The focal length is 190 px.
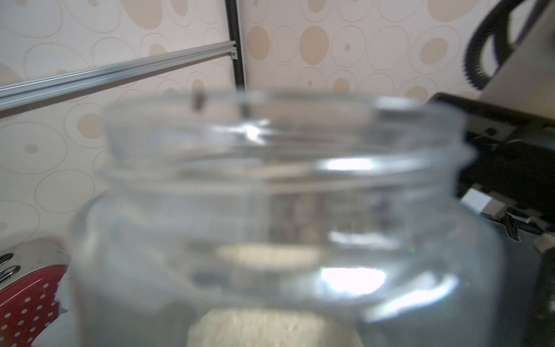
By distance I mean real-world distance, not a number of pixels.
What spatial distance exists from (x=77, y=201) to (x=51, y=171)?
0.091 m

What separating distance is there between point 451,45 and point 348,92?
0.874 ft

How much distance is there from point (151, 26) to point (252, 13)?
13.78 inches

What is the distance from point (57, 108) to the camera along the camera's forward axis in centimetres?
41.6

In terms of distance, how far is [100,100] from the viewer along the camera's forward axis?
475mm

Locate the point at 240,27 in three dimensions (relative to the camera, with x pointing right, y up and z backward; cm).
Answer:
(-13.4, 52.4, -74.0)

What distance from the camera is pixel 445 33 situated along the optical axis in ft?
1.589

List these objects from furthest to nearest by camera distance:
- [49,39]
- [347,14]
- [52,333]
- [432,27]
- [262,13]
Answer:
[262,13], [347,14], [432,27], [49,39], [52,333]

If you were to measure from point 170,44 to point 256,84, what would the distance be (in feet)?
1.139

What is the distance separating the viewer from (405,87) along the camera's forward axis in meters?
0.584

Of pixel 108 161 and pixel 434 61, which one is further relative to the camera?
pixel 434 61

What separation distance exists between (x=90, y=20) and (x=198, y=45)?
0.954 feet

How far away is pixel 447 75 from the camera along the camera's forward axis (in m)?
0.523

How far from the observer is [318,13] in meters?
0.599

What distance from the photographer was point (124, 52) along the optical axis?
487 mm

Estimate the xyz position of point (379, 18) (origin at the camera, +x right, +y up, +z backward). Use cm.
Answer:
(29.0, 40.2, -53.5)

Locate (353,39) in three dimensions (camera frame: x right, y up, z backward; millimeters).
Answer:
(240, 383, -589)

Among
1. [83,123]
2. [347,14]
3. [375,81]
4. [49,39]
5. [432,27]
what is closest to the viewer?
[49,39]

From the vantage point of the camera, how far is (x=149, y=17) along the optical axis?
0.513 metres

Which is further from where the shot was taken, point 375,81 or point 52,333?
point 375,81

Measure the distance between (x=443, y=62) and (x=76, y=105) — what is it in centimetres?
91.5

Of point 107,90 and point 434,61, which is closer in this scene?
point 107,90

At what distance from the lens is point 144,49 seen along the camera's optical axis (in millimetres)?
522
